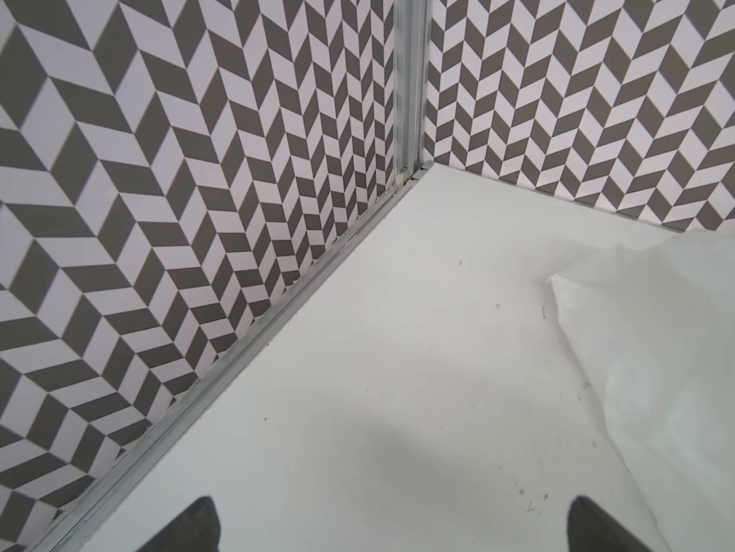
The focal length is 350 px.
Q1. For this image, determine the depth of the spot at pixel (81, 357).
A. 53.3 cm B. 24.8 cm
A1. B.

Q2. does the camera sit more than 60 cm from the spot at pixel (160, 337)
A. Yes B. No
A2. B.

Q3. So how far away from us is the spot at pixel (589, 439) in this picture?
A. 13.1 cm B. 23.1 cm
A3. B.

